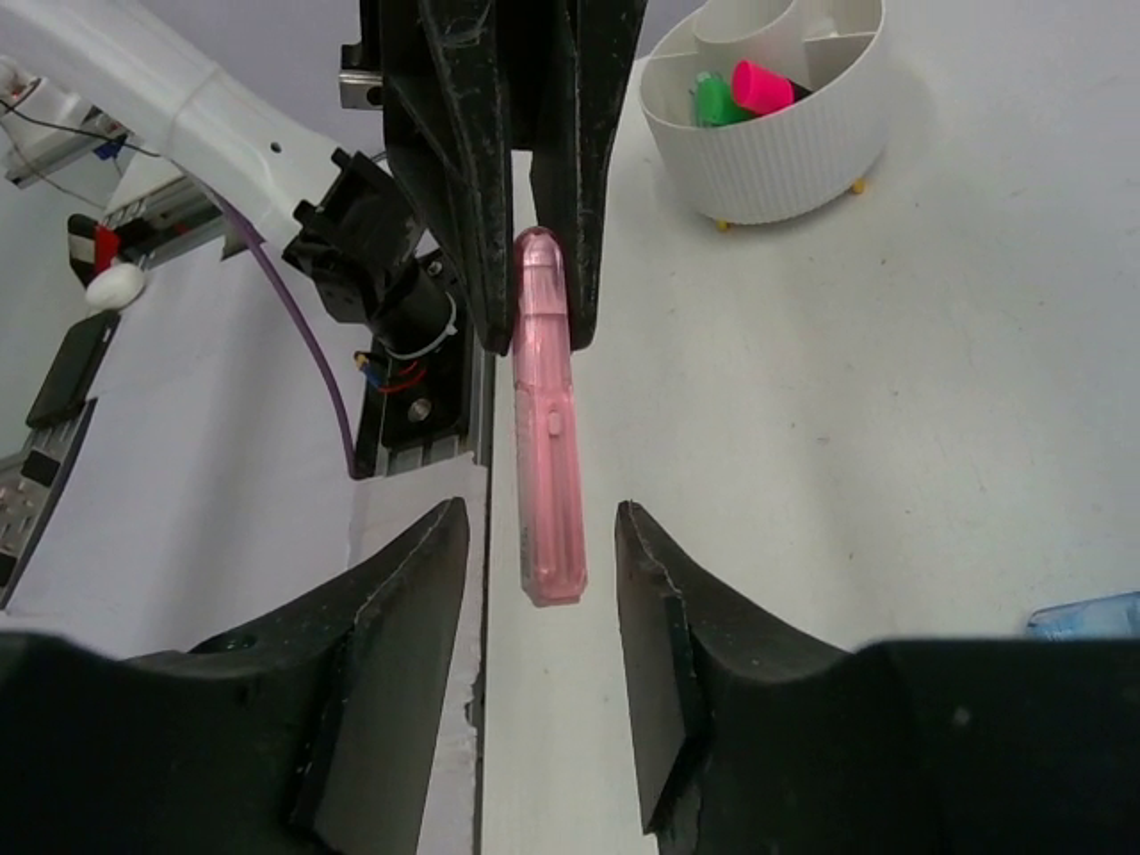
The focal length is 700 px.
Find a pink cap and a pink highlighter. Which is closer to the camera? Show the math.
Pink cap: pixel (761, 89), depth ≈ 37.0 cm
Pink highlighter: pixel (553, 529), depth ≈ 14.8 cm
Depths: 14.8 < 37.0
Closer: pink highlighter
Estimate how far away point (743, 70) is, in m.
0.37
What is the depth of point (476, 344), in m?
0.53
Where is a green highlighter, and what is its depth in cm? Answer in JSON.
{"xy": [715, 105], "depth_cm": 38.4}
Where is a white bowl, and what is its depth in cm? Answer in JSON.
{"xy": [773, 168], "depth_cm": 40.6}
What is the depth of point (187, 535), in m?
0.57
